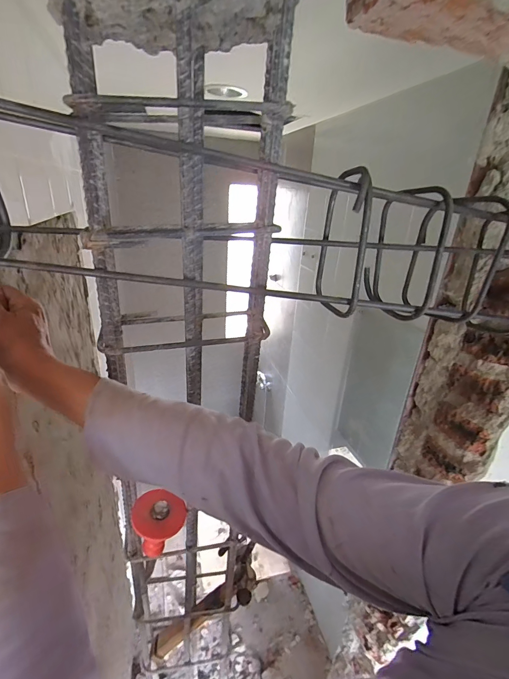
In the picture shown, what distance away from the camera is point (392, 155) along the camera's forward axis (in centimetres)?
110.6

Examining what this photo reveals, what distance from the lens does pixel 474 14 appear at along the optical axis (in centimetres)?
30.5

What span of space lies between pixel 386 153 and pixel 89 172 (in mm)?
1147

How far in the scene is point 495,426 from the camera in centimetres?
54.0

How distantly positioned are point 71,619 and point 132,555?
0.986 feet

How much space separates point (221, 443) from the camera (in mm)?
305

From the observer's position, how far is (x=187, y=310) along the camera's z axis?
0.37m

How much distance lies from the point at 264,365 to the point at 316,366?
0.71 meters

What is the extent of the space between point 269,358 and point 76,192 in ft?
5.37

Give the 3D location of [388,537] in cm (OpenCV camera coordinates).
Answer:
(8.8, 13.0, 22.0)

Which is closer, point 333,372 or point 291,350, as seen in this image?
point 333,372

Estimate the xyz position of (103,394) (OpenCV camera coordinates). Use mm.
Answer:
(-148, 54, 326)

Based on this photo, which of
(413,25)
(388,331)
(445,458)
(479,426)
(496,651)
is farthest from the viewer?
(388,331)

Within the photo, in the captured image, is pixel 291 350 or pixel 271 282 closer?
pixel 291 350

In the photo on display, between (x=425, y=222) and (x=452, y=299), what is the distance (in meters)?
0.20

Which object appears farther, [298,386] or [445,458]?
[298,386]

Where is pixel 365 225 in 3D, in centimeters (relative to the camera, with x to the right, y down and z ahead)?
(11.3, -11.6, 34.0)

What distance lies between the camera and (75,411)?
33.3 centimetres

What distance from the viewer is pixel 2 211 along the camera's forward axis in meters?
0.35

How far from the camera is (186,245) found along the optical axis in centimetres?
33.1

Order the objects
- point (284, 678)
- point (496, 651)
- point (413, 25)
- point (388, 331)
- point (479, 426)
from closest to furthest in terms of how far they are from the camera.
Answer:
point (496, 651) < point (413, 25) < point (479, 426) < point (388, 331) < point (284, 678)

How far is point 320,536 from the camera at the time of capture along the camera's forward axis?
9.76 inches

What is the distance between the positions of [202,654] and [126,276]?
2.29 m
